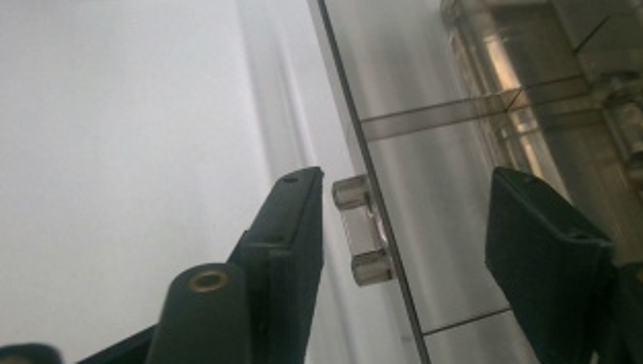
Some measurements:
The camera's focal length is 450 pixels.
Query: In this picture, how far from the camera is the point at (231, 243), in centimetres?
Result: about 18.5 centimeters
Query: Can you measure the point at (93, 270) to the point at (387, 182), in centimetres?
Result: about 12.3 centimeters
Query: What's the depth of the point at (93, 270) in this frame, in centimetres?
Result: about 17.8 centimeters
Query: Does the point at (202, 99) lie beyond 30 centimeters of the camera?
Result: no
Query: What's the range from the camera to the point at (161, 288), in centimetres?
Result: about 17.7 centimeters
